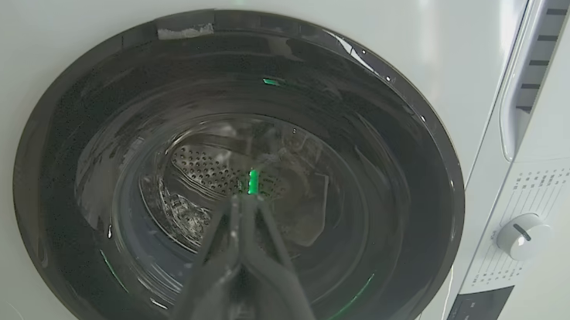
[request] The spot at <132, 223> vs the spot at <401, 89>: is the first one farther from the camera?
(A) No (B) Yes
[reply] (B)
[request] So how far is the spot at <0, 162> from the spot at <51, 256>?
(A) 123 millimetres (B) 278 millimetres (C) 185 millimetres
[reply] (A)
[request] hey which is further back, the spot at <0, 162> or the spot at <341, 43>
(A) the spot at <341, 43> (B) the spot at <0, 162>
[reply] (B)
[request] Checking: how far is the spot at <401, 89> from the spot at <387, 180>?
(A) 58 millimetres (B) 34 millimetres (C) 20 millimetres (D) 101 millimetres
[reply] (D)
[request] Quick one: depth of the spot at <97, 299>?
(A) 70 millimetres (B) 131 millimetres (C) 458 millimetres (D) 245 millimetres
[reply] (C)
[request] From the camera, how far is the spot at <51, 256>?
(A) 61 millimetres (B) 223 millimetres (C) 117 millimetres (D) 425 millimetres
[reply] (D)
